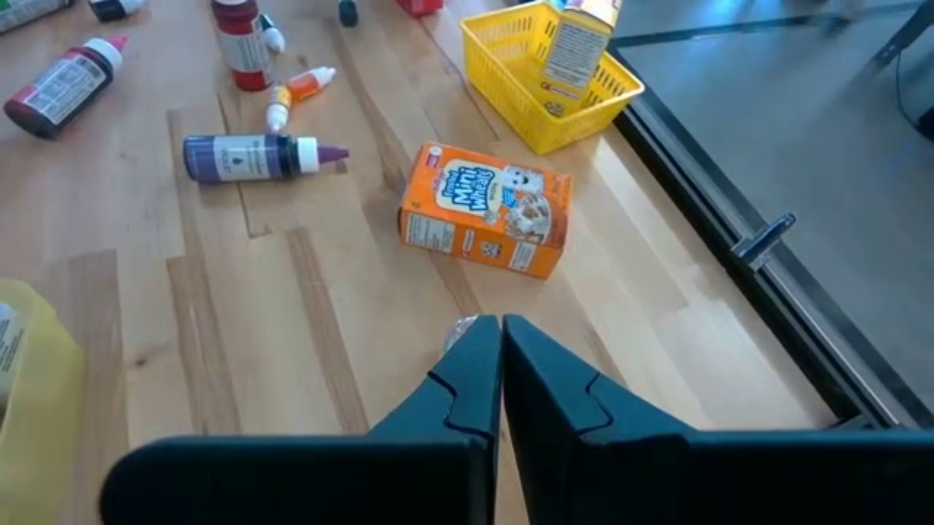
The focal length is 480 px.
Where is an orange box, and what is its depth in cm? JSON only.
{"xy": [485, 212], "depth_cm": 34.5}
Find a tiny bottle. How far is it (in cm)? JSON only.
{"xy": [225, 158], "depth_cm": 35.4}
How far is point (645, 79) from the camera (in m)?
2.046
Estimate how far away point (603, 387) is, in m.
0.071
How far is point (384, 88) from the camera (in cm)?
46.4
